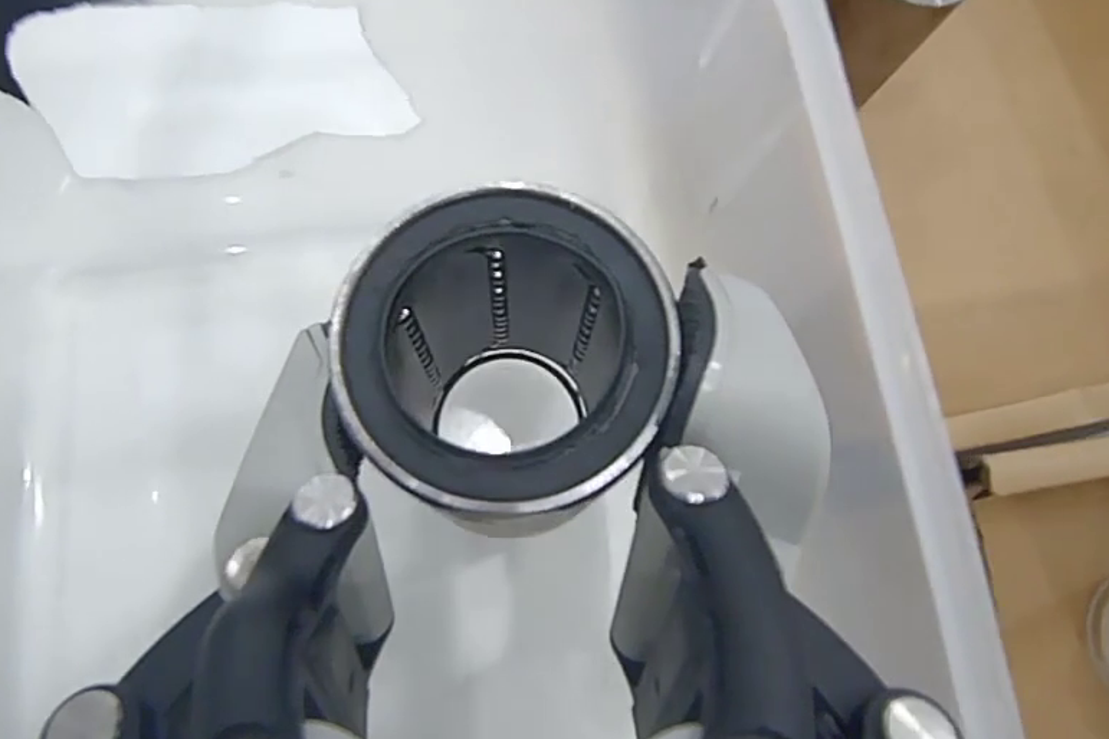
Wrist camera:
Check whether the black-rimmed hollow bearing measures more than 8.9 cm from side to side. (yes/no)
No

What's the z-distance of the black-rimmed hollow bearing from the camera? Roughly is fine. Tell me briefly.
The depth is 11 cm.

